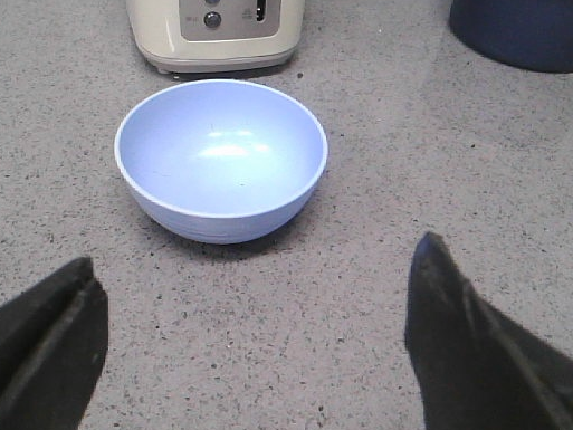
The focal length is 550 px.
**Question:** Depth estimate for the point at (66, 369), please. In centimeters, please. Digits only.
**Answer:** 9.3

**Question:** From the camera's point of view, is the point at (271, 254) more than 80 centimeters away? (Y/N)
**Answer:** N

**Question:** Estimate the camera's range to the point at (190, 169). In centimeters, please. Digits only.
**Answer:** 38.8

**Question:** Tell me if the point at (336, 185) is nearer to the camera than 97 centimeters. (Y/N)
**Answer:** Y

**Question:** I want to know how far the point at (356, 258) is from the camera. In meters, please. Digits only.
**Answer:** 0.358

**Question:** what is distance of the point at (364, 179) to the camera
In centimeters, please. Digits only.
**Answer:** 41.1

